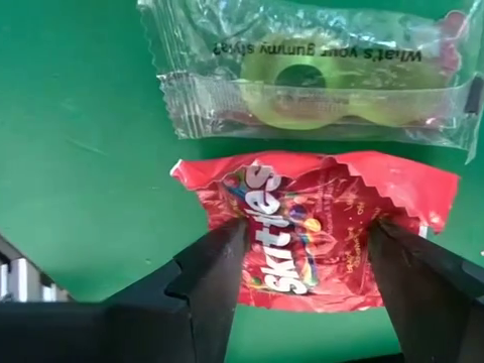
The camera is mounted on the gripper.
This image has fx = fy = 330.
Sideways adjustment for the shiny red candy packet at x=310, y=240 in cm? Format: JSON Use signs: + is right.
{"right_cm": -0.3}
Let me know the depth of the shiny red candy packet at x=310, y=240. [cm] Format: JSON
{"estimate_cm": 10.2}
